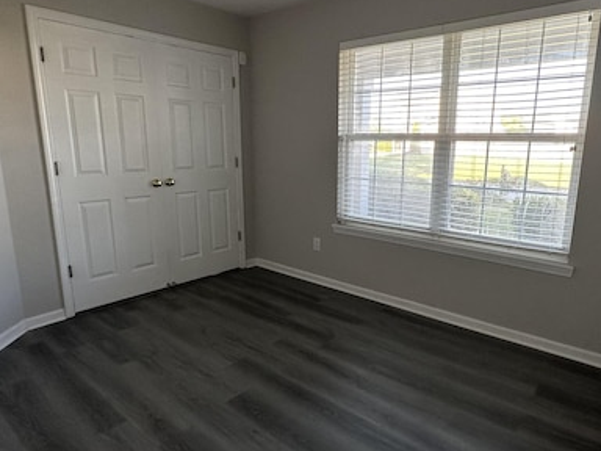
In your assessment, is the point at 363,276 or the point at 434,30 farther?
the point at 363,276

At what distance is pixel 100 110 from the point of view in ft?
10.5

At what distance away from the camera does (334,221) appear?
362cm

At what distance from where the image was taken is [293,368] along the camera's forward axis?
7.96 feet

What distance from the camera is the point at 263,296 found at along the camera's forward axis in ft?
11.7

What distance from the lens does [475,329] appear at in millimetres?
2788

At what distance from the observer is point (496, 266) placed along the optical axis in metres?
2.63

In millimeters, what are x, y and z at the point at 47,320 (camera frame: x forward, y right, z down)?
(3133, -1819, 693)

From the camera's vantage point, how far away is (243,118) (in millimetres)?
4098

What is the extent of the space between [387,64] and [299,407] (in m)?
2.47

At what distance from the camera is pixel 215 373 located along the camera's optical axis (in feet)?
7.89

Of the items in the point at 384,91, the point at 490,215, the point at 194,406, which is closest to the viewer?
the point at 194,406

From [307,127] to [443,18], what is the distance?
1.45 metres

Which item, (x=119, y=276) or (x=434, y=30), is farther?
(x=119, y=276)

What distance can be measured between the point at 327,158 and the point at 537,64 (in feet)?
5.80

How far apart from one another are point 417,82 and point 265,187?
1912mm

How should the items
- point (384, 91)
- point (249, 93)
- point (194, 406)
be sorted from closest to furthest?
point (194, 406) → point (384, 91) → point (249, 93)

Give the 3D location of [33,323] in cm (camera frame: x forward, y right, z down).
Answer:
(307, -188, 70)

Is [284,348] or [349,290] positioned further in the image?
[349,290]

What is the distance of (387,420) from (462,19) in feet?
8.17

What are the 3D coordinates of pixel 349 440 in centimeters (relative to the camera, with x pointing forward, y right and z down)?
(182, 24, 98)

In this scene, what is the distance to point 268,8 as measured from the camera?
146 inches

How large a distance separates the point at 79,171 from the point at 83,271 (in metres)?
0.77
